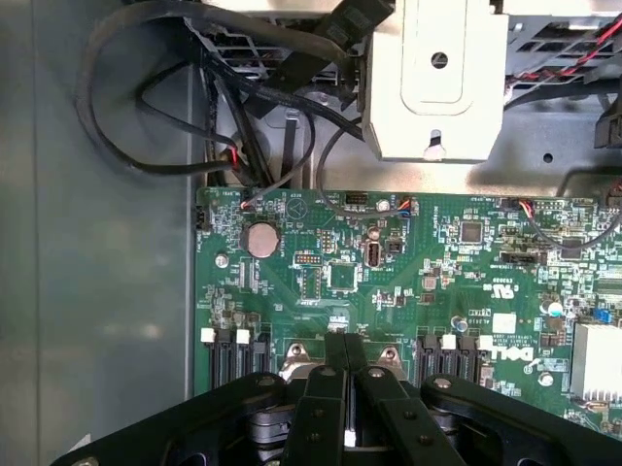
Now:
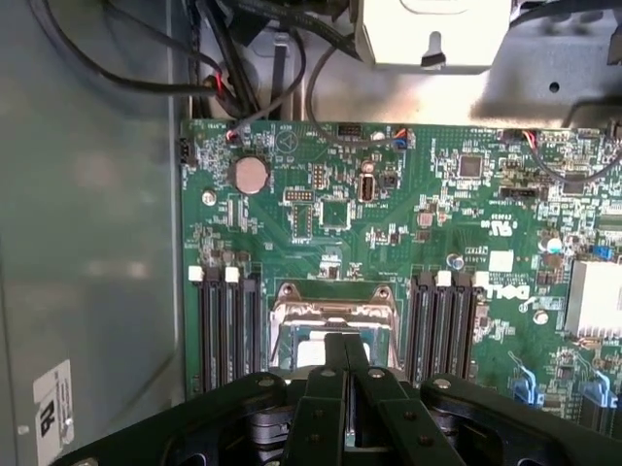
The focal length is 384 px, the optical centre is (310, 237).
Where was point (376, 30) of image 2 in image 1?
[382, 129]
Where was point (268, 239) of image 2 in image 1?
[278, 300]
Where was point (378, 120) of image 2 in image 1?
[383, 189]
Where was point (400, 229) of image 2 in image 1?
[406, 292]
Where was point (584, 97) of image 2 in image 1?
[577, 167]
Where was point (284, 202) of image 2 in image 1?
[293, 265]
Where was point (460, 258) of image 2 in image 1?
[463, 321]
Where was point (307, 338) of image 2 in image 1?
hidden
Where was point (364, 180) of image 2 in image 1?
[371, 246]
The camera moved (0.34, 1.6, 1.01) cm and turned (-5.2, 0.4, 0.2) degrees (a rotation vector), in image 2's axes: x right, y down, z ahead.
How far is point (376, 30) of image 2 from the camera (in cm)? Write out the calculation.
In image 1: (382, 129)
Lens distortion: small
Without the rotation = (382, 129) rotated by (5.2, -0.4, -0.2) degrees = (381, 90)
Parallax in y = 90 − 30 = 60 px
Pixels from centre = 90 − 237 = -147 px
Depth = (focal length × move down − pixels from centre × move ahead) ÷ parallax = (384 × 1.6 − (-147) × 1.01) ÷ 60 = (614.4 − (-148.47)) ÷ 60 = 762.87 ÷ 60 = 12.7 cm
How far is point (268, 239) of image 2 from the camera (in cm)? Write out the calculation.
In image 1: (278, 300)
Lens distortion: small
Without the rotation = (278, 300) rotated by (5.2, -0.4, -0.2) degrees = (276, 265)
Parallax in y = 265 − 239 = 26 px
Pixels from centre = 265 − 237 = 28 px
Depth = (focal length × move down − pixels from centre × move ahead) ÷ parallax = (384 × 1.6 − 28 × 1.01) ÷ 26 = (614.4 − 28.28) ÷ 26 = 586.12 ÷ 26 = 22.5 cm
